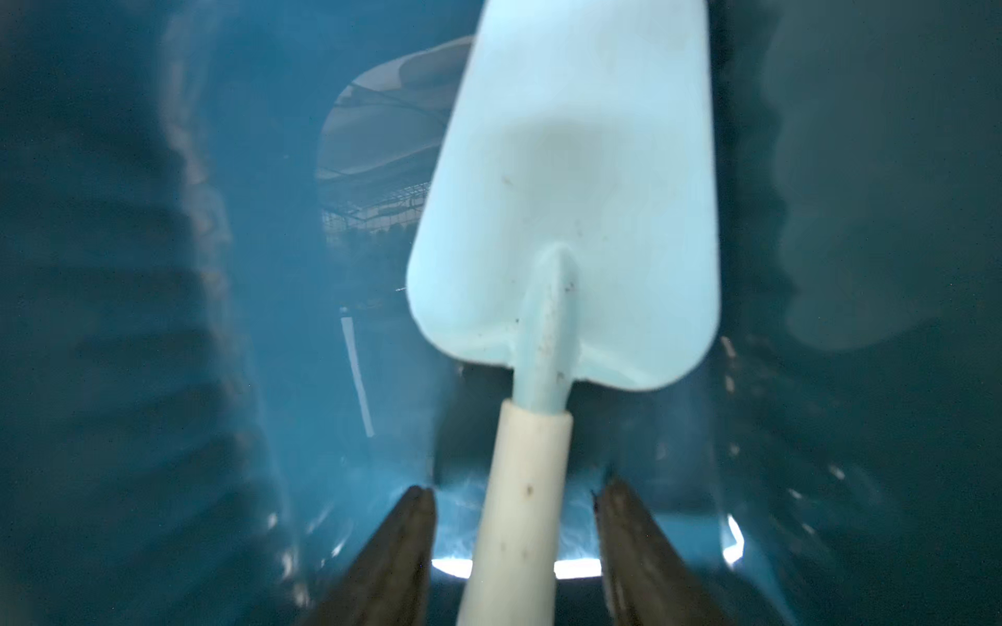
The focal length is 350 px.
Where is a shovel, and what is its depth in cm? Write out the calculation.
Position in the image: (565, 277)
Endpoints: (412, 312), (718, 312)
Apparent span = 718 - 412 = 306 px
Real span ≈ 7.3 cm
Distance = focal length · real span / apparent span = 350 · 7.3 / 306 = 8.3 cm
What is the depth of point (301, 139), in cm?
9.7
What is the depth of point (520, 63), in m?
0.082
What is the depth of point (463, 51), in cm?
9.2
